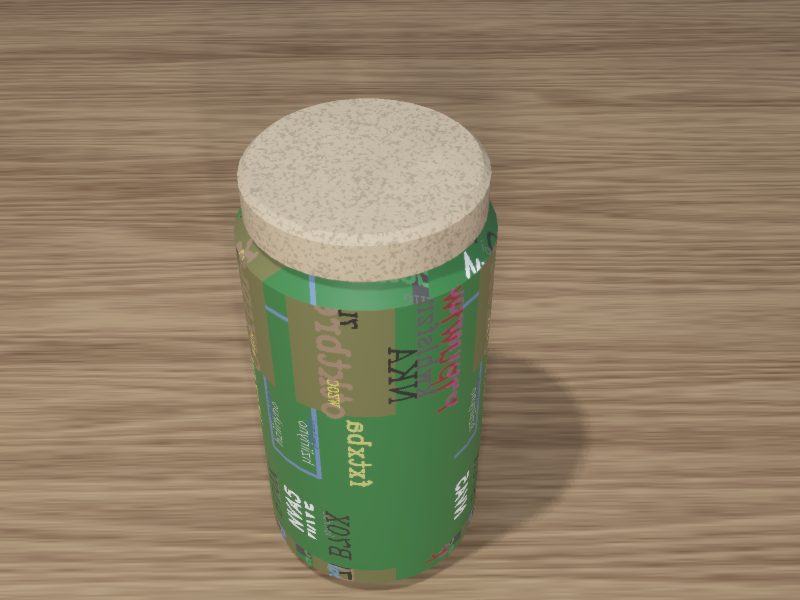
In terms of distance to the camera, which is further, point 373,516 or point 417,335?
point 373,516

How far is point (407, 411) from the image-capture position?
26.9 centimetres

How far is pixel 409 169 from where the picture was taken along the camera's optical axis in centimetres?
25.1

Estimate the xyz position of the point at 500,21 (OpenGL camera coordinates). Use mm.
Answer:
(65, 180, -634)

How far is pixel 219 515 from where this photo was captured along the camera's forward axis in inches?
13.78

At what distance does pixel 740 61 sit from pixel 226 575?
443 mm

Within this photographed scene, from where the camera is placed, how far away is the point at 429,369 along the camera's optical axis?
26.1 centimetres

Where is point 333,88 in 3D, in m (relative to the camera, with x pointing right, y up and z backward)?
(-0.039, 0.123, -0.571)

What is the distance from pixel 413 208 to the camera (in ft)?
0.784

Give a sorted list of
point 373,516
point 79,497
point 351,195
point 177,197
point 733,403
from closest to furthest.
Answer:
1. point 351,195
2. point 373,516
3. point 79,497
4. point 733,403
5. point 177,197

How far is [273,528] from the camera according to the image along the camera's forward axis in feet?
1.135

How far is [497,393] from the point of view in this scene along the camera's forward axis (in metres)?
0.394

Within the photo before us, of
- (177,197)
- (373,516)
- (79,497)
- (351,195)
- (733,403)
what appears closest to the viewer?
(351,195)

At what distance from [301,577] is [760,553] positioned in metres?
0.158

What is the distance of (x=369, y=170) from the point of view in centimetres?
25.1

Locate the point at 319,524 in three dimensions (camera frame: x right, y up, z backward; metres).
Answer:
(-0.025, -0.070, -0.307)

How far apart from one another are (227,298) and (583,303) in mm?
158

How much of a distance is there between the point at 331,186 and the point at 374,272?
26 mm

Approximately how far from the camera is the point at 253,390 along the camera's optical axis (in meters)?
0.395

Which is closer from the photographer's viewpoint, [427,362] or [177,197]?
[427,362]

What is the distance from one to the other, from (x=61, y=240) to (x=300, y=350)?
0.830 ft

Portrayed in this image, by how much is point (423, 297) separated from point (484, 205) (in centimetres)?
2.9
